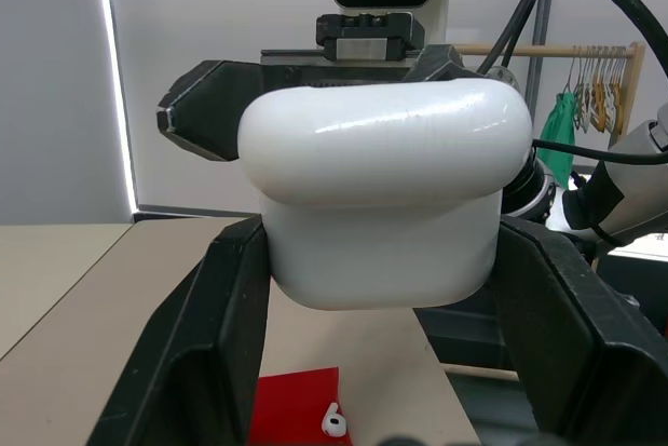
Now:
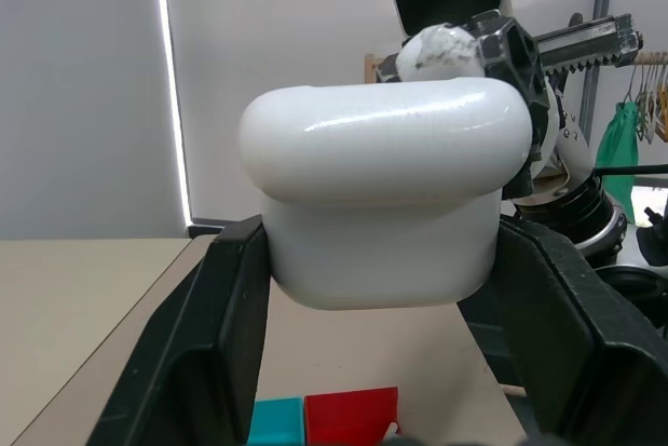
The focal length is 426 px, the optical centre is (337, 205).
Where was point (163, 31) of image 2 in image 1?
[103, 7]
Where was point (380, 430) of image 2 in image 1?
[321, 410]
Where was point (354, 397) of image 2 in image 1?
[295, 379]
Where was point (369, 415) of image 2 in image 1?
[310, 396]
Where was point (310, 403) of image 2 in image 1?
hidden
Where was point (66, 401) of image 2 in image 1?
out of view
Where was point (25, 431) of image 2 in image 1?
out of view
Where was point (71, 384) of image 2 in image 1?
out of view
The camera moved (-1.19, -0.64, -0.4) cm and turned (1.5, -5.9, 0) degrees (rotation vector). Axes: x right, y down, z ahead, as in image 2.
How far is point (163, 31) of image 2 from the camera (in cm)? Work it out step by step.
Match in image 1: (103, 7)
Lens distortion: small
Corrected for the turn = (103, 7) rotated by (-1.5, 5.9, 0) degrees = (159, 30)
Disparity in x = 159 - 163 = -4 px, too small to triangulate
Depth by eye ~ 128.6 cm
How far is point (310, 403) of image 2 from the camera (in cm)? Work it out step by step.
Match in image 1: hidden, so can't triangulate
Depth by eye ~ 31.8 cm
